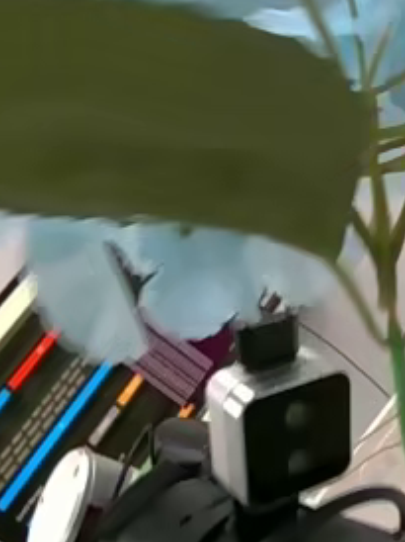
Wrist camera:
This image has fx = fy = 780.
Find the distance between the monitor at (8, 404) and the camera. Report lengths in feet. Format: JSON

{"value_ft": 7.1}

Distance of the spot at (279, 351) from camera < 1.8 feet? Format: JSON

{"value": true}

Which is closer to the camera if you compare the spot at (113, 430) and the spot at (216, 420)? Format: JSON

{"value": "spot at (216, 420)"}

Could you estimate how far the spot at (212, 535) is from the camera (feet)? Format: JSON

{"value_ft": 0.9}

